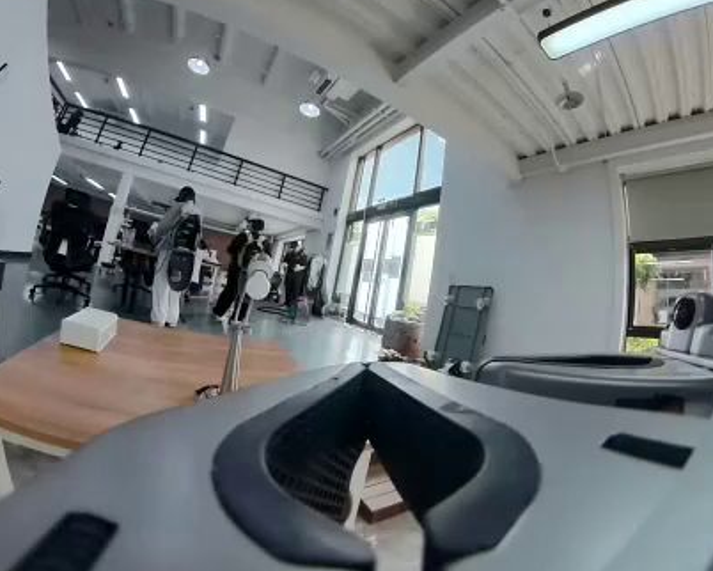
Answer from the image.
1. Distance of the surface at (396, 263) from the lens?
206.7 inches.
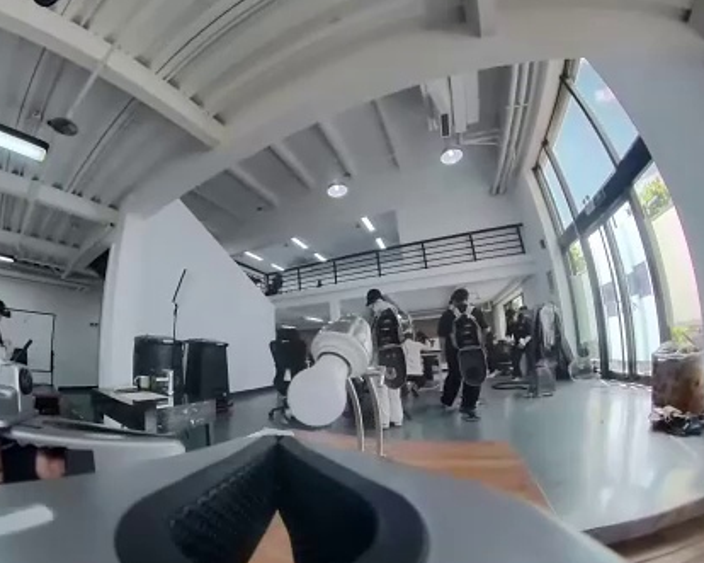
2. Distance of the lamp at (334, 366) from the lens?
8.5 inches.
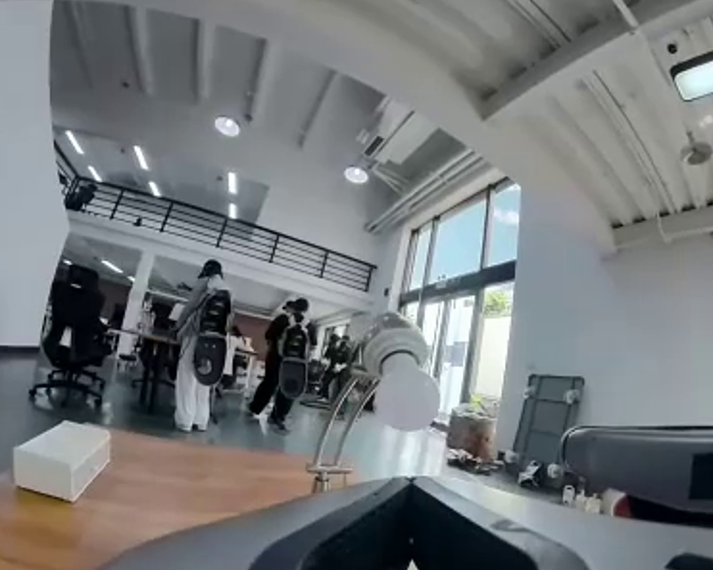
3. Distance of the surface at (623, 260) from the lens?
88.4 inches.
